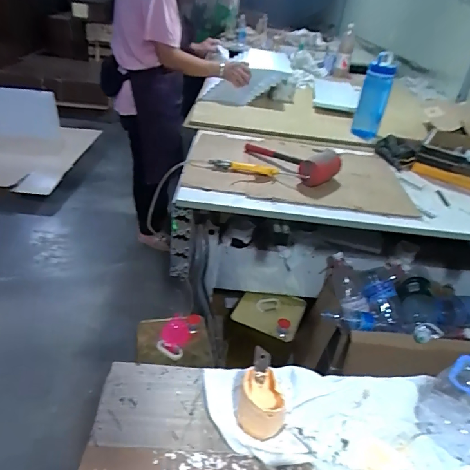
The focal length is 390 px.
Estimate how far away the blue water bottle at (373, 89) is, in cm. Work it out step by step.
Edges: (388, 51), (362, 138)
True span ~ 33.5 cm
Apparent span = sqrt((388 - 362)**2 + (138 - 51)**2) = 91 px
Distance from the camera = focal length * true span / apparent span = 390 * 33.5 / 91 = 143.6 cm
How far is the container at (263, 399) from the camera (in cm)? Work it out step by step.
Edges: (268, 367), (268, 439)
True span ~ 8.3 cm
Apparent span = 439 - 367 = 72 px
Distance from the camera = focal length * true span / apparent span = 390 * 8.3 / 72 = 45.0 cm
